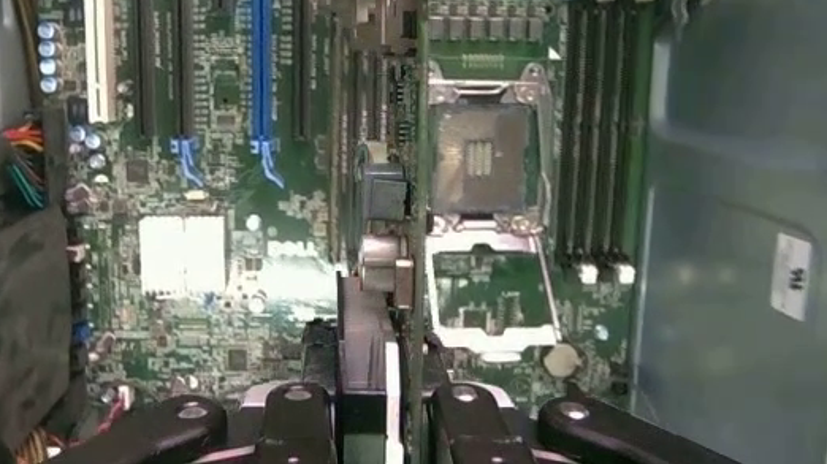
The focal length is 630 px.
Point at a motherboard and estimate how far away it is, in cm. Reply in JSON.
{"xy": [228, 103], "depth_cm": 32.7}
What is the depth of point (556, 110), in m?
0.333
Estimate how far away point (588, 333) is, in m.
0.350
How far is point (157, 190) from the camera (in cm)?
33.1
